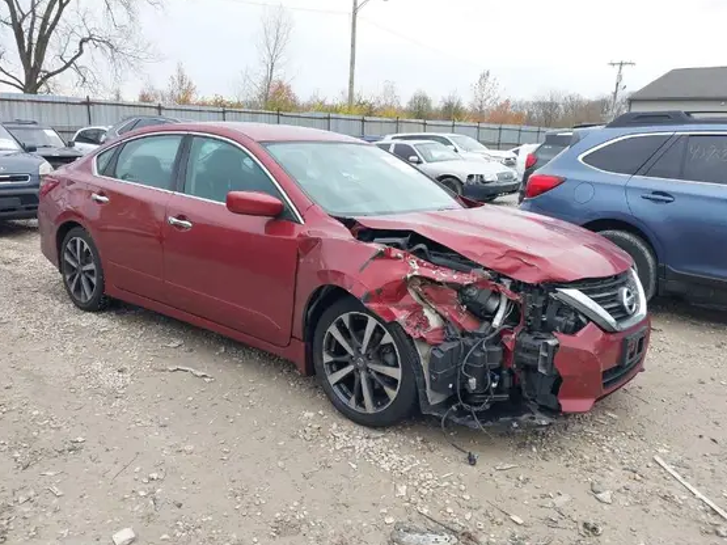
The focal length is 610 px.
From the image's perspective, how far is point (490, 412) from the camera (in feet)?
10.1

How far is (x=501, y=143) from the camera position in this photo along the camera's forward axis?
34.3 metres

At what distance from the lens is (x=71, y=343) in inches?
171

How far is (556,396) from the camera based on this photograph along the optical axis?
9.66 ft

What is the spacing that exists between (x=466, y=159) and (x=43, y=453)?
12276 mm

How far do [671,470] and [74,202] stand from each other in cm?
459

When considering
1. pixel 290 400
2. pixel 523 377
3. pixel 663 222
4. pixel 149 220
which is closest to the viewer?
pixel 523 377

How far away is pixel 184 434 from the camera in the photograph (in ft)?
10.5

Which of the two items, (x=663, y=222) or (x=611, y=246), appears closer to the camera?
(x=611, y=246)

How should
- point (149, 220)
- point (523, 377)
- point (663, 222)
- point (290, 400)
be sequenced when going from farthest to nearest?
point (663, 222) > point (149, 220) > point (290, 400) > point (523, 377)

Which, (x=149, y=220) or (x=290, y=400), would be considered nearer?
(x=290, y=400)

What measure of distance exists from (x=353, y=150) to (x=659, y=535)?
2.98 meters

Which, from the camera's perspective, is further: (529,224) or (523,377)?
(529,224)

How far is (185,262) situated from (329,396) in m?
1.38

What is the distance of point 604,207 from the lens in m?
5.38

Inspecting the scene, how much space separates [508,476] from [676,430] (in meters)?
1.21

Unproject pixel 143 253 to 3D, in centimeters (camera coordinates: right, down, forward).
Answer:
(-157, -14, 431)

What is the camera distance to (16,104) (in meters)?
20.7

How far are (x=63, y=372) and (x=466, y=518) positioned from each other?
8.89 feet

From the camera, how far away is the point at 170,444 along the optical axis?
10.1ft

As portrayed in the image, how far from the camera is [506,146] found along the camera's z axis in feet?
113

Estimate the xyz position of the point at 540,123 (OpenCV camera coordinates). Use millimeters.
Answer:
(15112, -12703, 52084)

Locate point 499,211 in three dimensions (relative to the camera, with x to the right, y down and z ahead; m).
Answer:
(0.90, -0.40, 4.04)
